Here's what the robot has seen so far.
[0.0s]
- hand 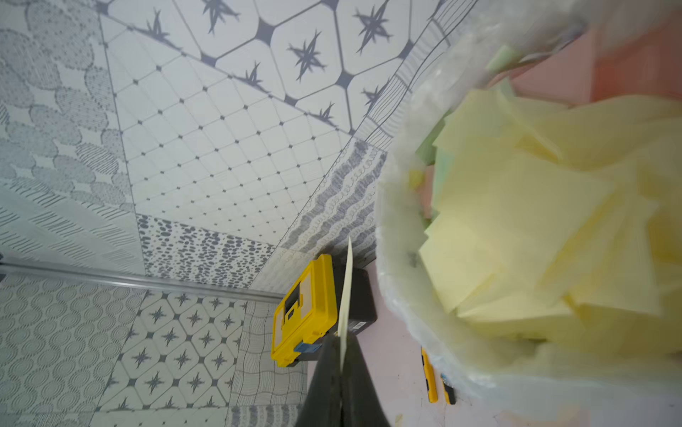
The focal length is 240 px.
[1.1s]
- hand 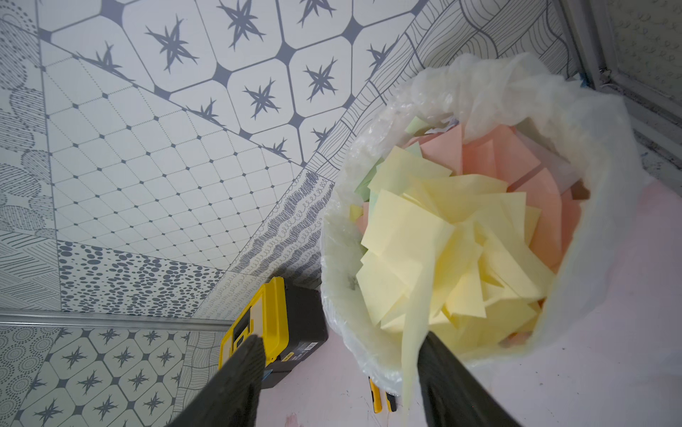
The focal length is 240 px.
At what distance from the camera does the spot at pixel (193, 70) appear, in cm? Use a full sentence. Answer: The depth at the spot at pixel (193, 70) is 30.4 cm.
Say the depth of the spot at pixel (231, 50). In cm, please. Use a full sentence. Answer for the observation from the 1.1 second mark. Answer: As far as I can tell, the spot at pixel (231, 50) is 29.5 cm from the camera.
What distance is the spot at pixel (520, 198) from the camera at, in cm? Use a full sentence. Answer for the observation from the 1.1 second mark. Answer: Looking through the camera, the spot at pixel (520, 198) is about 13.9 cm away.
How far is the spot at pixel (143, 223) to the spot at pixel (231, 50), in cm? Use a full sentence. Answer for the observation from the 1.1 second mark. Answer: The straight-line distance between the spot at pixel (143, 223) and the spot at pixel (231, 50) is 39.5 cm.
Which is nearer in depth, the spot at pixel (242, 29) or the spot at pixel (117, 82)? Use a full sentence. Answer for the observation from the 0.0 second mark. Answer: Of the two, the spot at pixel (242, 29) and the spot at pixel (117, 82), the one nearest the camera is the spot at pixel (242, 29).
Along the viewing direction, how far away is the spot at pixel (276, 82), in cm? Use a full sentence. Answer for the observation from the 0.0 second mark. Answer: Looking through the camera, the spot at pixel (276, 82) is about 33.4 cm away.
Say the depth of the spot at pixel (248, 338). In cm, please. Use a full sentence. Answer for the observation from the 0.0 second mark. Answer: The spot at pixel (248, 338) appears at a camera distance of 90.4 cm.
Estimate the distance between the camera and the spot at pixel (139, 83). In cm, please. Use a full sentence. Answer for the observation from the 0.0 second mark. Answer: Relative to the camera, the spot at pixel (139, 83) sits at a depth of 32.9 cm.
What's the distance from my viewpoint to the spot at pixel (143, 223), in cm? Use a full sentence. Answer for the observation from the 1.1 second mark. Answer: The spot at pixel (143, 223) appears at a camera distance of 49.2 cm.
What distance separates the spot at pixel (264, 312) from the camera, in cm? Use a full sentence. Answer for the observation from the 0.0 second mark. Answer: Along the camera's viewing axis, the spot at pixel (264, 312) is 98.0 cm out.
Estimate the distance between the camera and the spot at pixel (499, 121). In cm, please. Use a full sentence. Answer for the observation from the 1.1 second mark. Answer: The spot at pixel (499, 121) sits 15.6 cm from the camera.
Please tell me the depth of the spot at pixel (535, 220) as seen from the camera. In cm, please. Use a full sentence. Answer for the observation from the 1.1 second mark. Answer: Looking through the camera, the spot at pixel (535, 220) is about 15.0 cm away.
